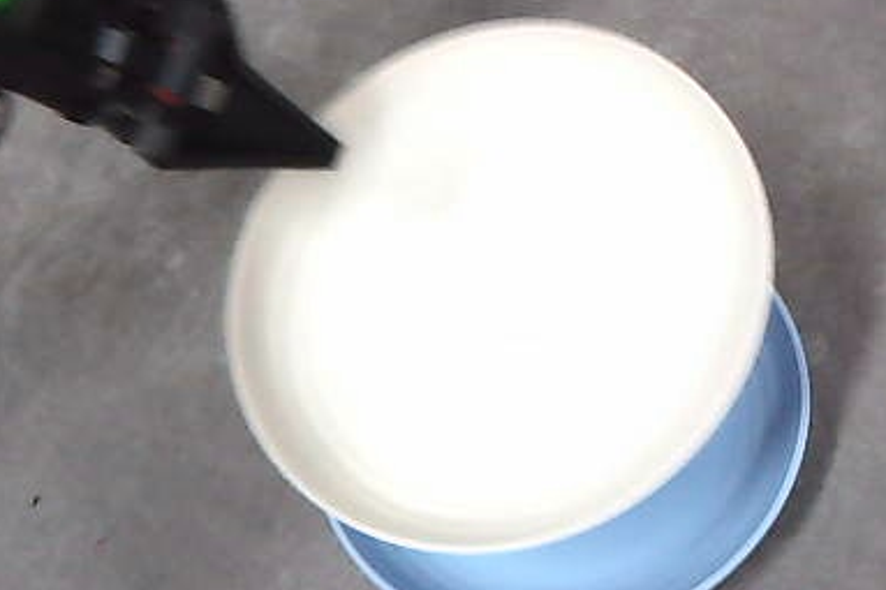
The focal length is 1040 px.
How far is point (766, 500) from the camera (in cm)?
38.3
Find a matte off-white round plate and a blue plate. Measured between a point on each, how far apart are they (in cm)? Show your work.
Matte off-white round plate: at (496, 320), depth ≈ 38.1 cm
Blue plate: at (593, 586), depth ≈ 39.8 cm
Offset across the image ≈ 10.7 cm
Depth offset = 39.8 - 38.1 = 1.7 cm
Total distance = √(offset across the image² + depth offset²) = √(10.7² + 1.7²) = 10.8 cm
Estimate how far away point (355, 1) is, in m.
0.58
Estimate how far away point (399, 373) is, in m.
0.38
